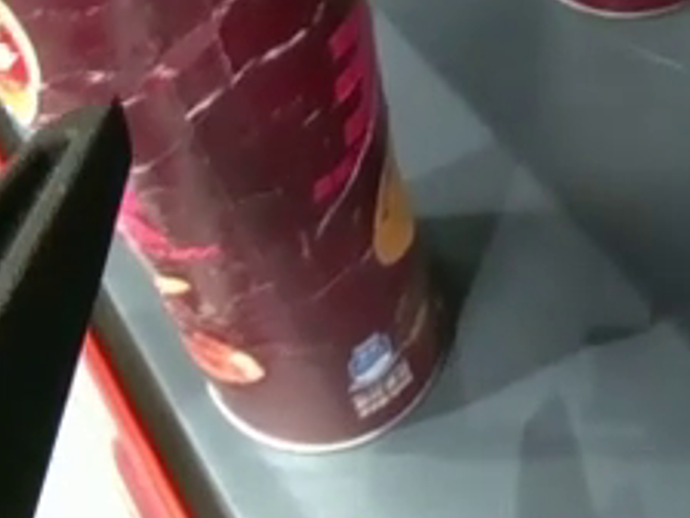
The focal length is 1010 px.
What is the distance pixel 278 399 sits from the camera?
254 mm

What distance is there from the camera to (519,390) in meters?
0.28

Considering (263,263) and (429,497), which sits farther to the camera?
(429,497)

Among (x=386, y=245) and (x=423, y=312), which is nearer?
(x=386, y=245)

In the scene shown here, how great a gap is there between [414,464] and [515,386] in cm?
3.5

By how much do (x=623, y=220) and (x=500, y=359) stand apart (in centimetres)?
5.7

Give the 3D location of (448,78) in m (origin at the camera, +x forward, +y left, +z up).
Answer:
(0.331, -0.035, 0.060)

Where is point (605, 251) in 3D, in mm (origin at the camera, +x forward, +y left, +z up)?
(293, -77, 2)

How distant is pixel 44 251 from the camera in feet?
0.32

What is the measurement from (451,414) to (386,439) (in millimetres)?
19

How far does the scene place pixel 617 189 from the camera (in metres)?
0.30

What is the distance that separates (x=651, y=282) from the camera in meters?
0.28

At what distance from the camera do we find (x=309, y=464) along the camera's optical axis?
279 mm

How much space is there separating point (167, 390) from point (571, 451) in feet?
0.38

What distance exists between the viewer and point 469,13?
0.34 metres

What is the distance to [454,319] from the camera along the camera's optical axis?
291 mm

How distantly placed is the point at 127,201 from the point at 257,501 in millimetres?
124

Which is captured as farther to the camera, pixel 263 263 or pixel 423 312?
pixel 423 312

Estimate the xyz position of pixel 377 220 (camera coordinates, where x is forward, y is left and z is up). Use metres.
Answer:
(0.209, -0.007, 0.008)

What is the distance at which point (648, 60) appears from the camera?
1.058 ft
